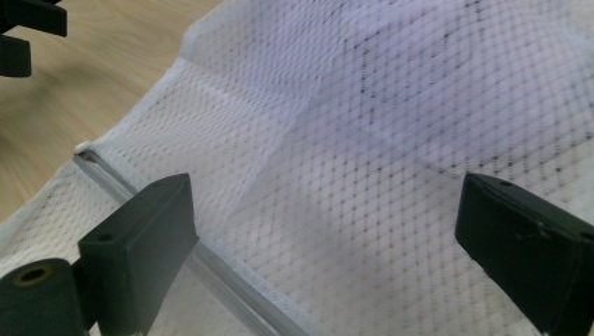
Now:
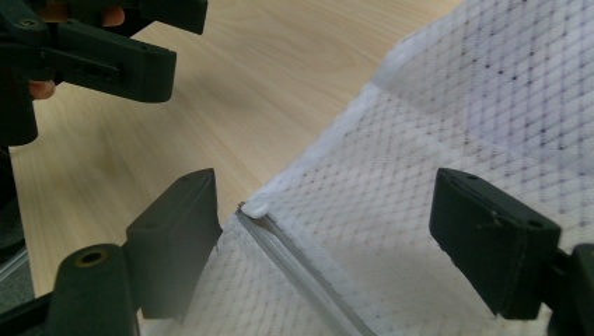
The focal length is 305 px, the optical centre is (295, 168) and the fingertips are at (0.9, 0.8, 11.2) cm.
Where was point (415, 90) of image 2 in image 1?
[205, 58]
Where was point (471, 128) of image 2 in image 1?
[243, 80]
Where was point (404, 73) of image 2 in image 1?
[197, 47]
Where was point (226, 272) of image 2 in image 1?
[63, 198]
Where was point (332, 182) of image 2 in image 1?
[149, 127]
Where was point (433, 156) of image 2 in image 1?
[219, 102]
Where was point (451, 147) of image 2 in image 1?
[231, 95]
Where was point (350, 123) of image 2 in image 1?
[164, 86]
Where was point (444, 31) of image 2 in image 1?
[224, 18]
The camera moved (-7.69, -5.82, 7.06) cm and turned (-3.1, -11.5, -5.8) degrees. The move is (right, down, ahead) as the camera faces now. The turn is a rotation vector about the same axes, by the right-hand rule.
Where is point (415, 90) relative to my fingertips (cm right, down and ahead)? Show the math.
Match in image 1: (205, 58)
Lens distortion: small
Corrected for the turn = (205, 58) rotated by (3.1, 11.5, 5.8) degrees = (279, 38)
Parallax in x = 279 - 415 = -136 px
Pixels from centre = 279 - 295 = -16 px
Depth = (focal length * move right - pixels from centre * move ahead) / parallax = (305 * (-7.69) - (-16) * 7.06) / (-136) = (-2345.45 - (-112.96)) / (-136) = -2232.49 / (-136) = 16.4 cm
Right of the camera = (x - centre x) * depth / focal length = (415 - 295) * 16.4 / 305 = 6.5 cm
Down from the camera = (y - centre y) * depth / focal length = (90 - 168) * 16.4 / 305 = -4.2 cm
Offset = (right, down, depth) - fingertips = (6.5, -4.2, 16.4) - (0.9, 0.8, 11.2) = (5.6, -5.0, 5.2) cm
Between the fingers? no
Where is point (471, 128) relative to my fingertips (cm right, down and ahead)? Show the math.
Match in image 1: (243, 80)
Lens distortion: small
Corrected for the turn = (243, 80) rotated by (3.1, 11.5, 5.8) degrees = (314, 61)
Parallax in x = 314 - 471 = -157 px
Pixels from centre = 314 - 295 = 19 px
Depth = (focal length * move right - pixels from centre * move ahead) / parallax = (305 * (-7.69) - 19 * 7.06) / (-157) = (-2345.45 - 134.14) / (-157) = -2479.59 / (-157) = 15.8 cm
Right of the camera = (x - centre x) * depth / focal length = (471 - 295) * 15.8 / 305 = 9.1 cm
Down from the camera = (y - centre y) * depth / focal length = (128 - 168) * 15.8 / 305 = -2.1 cm
Offset = (right, down, depth) - fingertips = (9.1, -2.1, 15.8) - (0.9, 0.8, 11.2) = (8.2, -2.9, 4.6) cm
Between the fingers? no
